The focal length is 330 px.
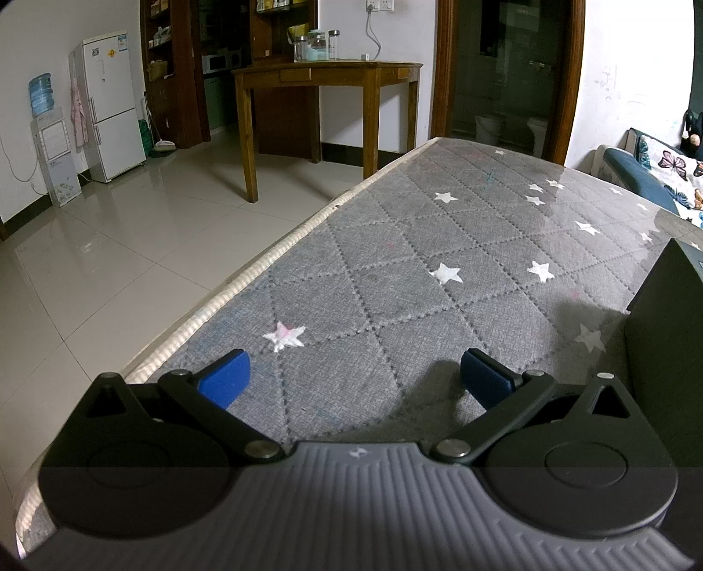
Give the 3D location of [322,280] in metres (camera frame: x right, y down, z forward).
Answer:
(-0.020, 0.002, 0.201)

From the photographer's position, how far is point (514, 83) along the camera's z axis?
101.99 inches

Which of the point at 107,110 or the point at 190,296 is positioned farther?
the point at 107,110

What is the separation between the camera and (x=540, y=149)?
2.21m

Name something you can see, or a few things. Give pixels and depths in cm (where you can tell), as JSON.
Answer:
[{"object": "tabletop", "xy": [395, 272], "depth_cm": 20.9}, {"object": "dark box", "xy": [663, 351]}]

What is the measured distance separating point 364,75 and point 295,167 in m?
1.17

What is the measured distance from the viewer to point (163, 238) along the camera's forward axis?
1.44 meters

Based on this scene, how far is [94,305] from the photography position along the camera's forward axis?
1043 millimetres

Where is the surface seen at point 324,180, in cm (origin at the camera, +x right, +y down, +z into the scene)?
(-19.4, -60.9, 201.0)

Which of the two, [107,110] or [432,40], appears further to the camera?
[107,110]

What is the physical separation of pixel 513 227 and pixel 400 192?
0.11 m

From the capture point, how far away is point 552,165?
0.43 metres

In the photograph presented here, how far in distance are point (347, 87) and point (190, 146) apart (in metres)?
1.89

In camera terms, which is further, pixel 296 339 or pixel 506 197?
pixel 506 197

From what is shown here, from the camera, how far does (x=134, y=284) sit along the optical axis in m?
1.16

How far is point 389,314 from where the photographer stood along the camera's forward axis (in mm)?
178

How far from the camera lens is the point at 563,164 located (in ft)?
5.16

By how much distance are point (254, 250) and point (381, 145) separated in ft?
3.95
